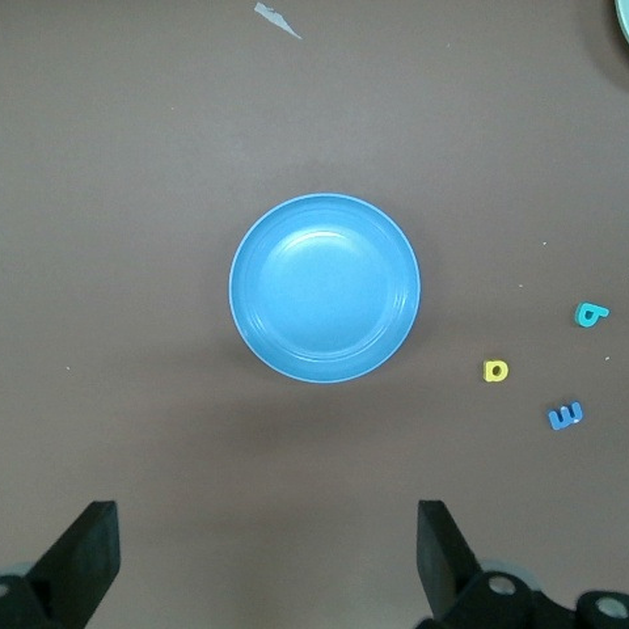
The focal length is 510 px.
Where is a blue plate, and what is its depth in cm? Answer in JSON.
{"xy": [325, 275], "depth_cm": 54.0}
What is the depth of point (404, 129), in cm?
52.0
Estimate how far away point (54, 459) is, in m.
0.581
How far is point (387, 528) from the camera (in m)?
0.598
